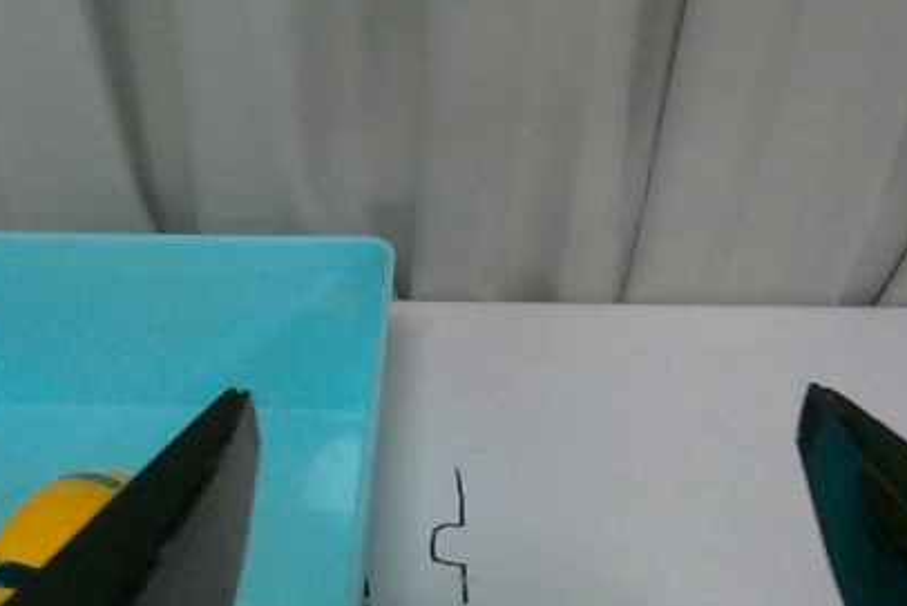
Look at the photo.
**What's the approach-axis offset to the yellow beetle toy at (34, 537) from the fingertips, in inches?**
6.0

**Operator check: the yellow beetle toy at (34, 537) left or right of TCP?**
left

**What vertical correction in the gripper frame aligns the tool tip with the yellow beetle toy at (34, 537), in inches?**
8.2 down

